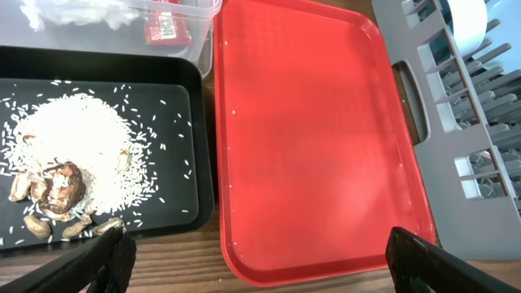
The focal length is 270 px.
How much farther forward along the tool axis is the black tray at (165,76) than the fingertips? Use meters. 0.241
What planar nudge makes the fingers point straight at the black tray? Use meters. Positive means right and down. (-0.111, -0.011)
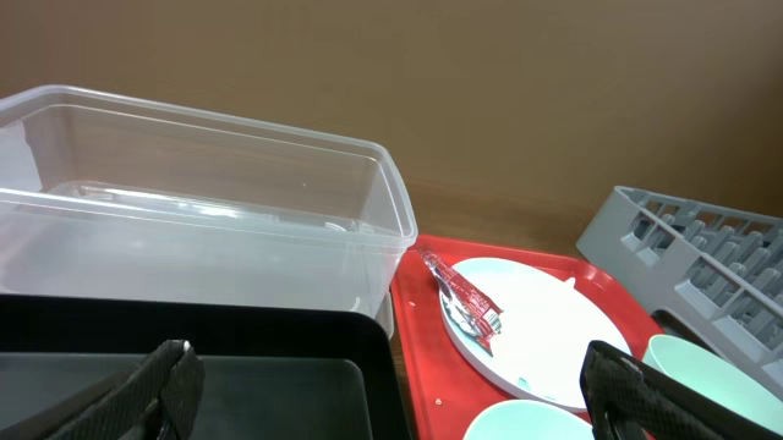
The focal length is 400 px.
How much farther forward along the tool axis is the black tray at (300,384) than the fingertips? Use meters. 0.127
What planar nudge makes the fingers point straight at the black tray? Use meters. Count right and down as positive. (-0.064, 0.152)
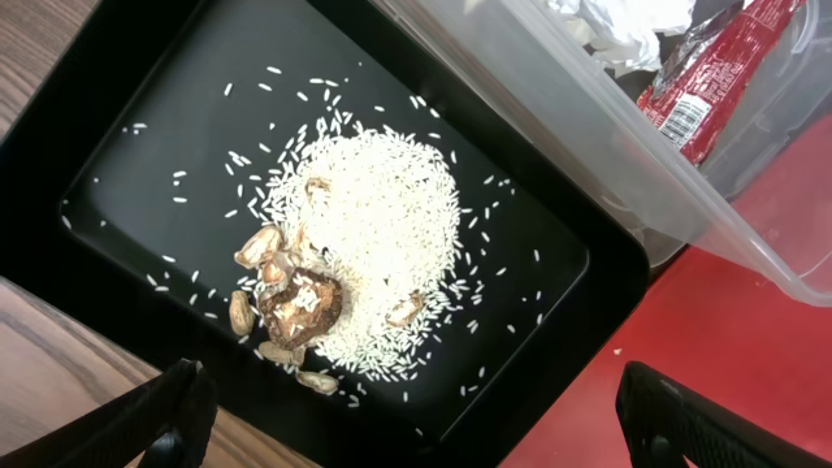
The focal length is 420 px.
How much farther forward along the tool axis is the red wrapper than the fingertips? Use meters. 0.163
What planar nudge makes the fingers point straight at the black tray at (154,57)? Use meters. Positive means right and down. (-0.125, -0.061)
